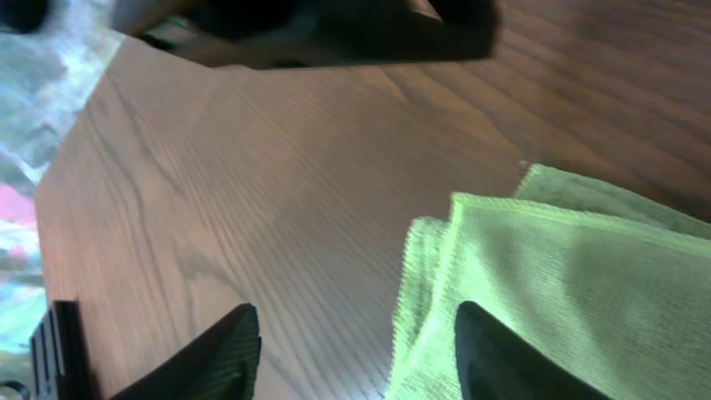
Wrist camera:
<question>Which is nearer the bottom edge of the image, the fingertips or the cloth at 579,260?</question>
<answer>the fingertips</answer>
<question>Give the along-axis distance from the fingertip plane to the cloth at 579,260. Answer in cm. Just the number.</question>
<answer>3.2</answer>
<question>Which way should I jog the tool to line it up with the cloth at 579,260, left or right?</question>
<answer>right</answer>
